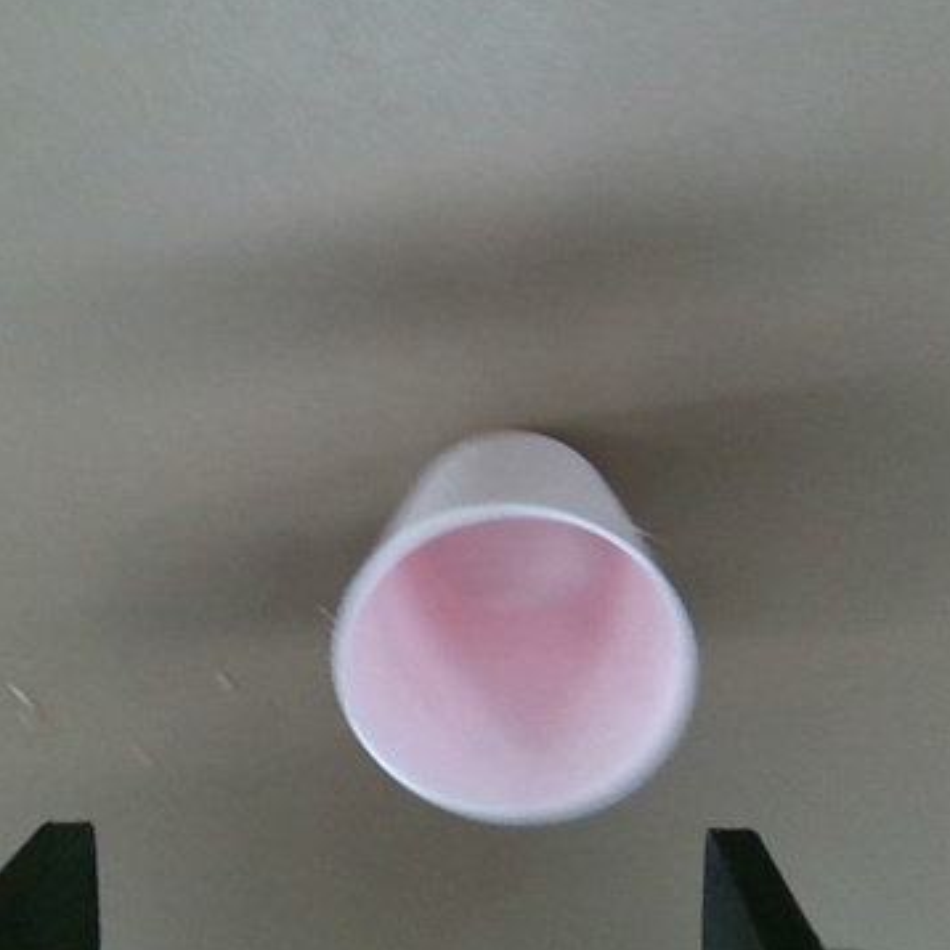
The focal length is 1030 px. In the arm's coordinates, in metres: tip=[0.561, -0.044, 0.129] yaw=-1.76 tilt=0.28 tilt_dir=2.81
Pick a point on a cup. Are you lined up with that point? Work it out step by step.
Cup: at (534, 563)
Spot straight below the gripper: (452, 503)
Error right in the picture ≈ 0.024 m
Error up in the picture ≈ -0.018 m
Picture right, in the arm's axes = (cos(yaw), sin(yaw)) = (cos(-1.76), sin(-1.76)) = (-0.188, -0.982)
Picture up, in the arm's axes = (-sin(yaw), cos(yaw)) = (0.982, -0.188)
Move = error right × picture right + error up × picture up = 0.024 × (-0.188, -0.982) + (-0.018) × (0.982, -0.188) = (-0.022, -0.020) m
Target = tip + move = (0.561, -0.044) + (-0.022, -0.020) = (0.539, -0.064) m
Length of the move = √((-0.022)² + (-0.020)²) = 0.030 m
Lined up (within 0.02 m)? 0.030 ≥ 0.02, so no
